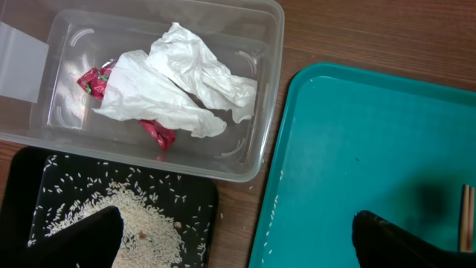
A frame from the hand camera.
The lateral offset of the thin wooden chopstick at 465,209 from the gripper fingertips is 0.295 metres to the right.
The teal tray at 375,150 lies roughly 0.296 metres from the fingertips.
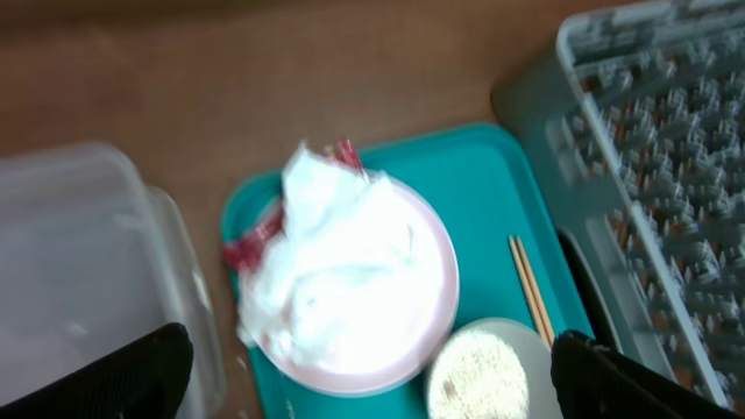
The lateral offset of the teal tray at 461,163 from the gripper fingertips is 0.089 metres to the right.
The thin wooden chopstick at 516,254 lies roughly 0.312 metres from the fingertips.
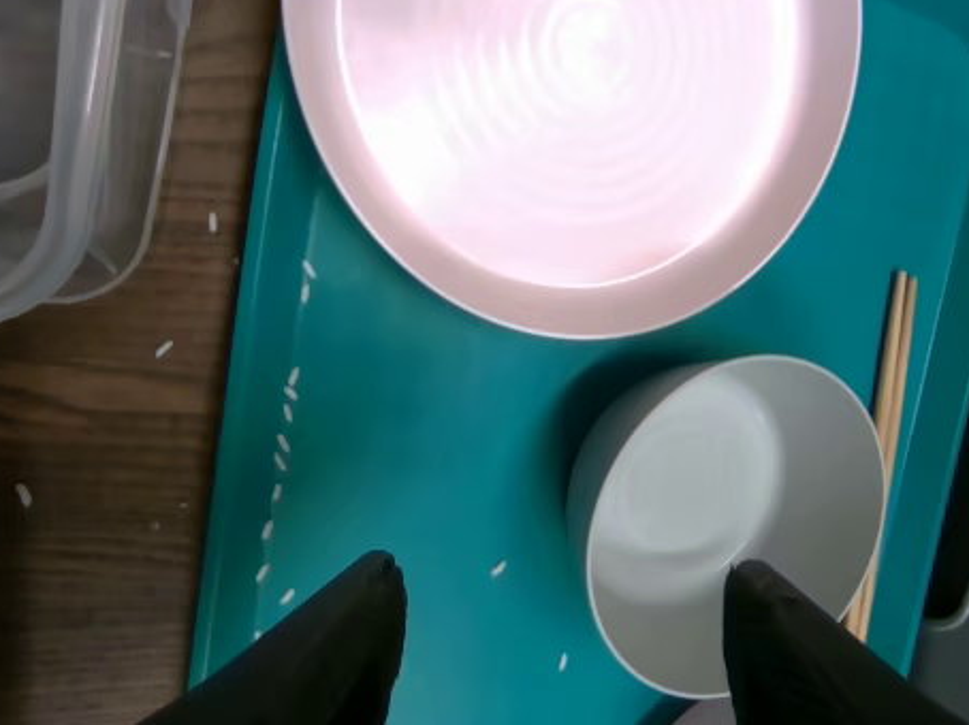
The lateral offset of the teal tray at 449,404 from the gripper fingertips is 0.040 metres to the left.
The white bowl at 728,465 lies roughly 0.192 metres from the fingertips.
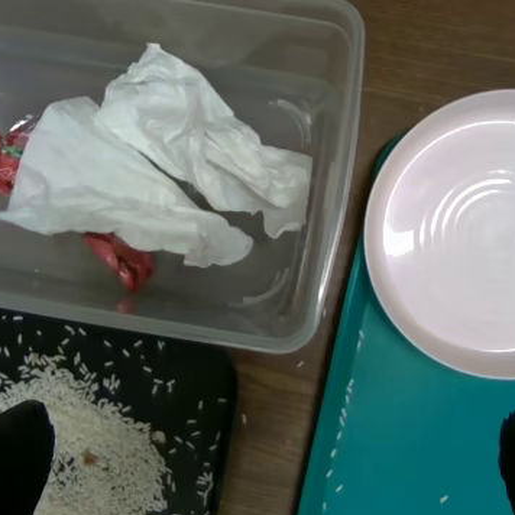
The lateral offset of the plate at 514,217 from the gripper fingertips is 0.162 metres to the right.
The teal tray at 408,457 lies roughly 0.264 metres from the fingertips.
